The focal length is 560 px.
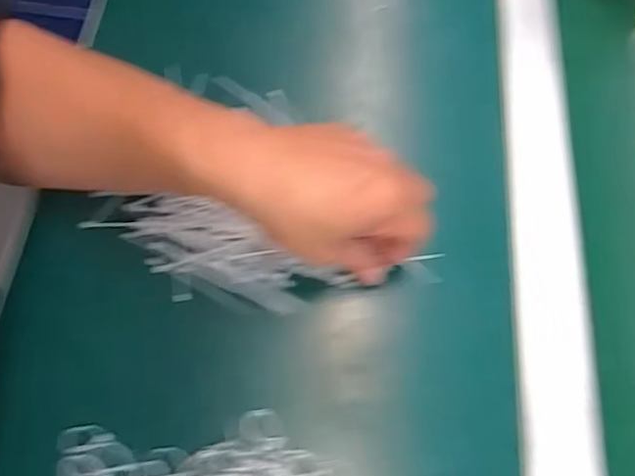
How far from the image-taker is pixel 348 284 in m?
0.38

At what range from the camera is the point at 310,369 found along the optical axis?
1.203 ft

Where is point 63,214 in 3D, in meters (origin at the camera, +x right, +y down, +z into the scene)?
(-0.172, -0.017, 0.385)

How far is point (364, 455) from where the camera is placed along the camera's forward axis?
0.34 metres

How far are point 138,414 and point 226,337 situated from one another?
0.07 meters

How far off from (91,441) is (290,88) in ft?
0.96

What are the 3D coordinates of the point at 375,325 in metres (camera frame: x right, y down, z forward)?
(0.039, 0.057, 0.379)

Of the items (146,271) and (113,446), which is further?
(146,271)

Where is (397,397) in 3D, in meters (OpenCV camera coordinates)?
(0.050, 0.099, 0.361)

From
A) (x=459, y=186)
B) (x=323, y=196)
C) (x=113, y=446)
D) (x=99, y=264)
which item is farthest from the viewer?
(x=459, y=186)

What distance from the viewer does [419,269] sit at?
390 mm

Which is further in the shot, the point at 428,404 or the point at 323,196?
the point at 428,404

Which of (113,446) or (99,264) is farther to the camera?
(99,264)

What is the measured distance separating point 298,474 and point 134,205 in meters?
0.20

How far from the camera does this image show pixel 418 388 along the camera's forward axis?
1.191 ft

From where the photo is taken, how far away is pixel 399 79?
470 mm

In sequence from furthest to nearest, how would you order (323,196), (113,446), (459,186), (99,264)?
(459,186)
(99,264)
(113,446)
(323,196)

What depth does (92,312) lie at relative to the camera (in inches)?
14.36

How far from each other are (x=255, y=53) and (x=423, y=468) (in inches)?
13.32

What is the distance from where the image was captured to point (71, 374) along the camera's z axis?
35.0cm

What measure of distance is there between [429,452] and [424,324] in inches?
3.05

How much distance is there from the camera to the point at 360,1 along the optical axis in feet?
1.56

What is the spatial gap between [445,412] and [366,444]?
53 mm
